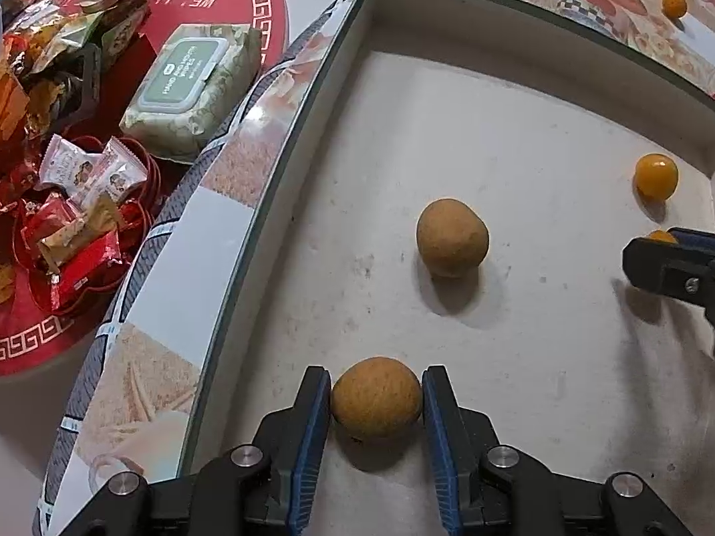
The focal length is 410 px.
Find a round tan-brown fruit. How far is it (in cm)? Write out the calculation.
Location: (452, 236)
Opposite edges: (428, 204), (472, 269)
Size in the image = √((472 - 428)² + (269 - 204)²) = 78 px
Physical size ≈ 2.5 cm
Distance = focal length · physical size / size in the image = 410 · 2.5 / 78 = 13.1 cm
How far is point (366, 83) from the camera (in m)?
0.166
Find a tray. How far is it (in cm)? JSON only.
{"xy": [444, 88], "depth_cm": 16.8}
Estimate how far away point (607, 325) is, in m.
0.143
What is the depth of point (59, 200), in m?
0.294
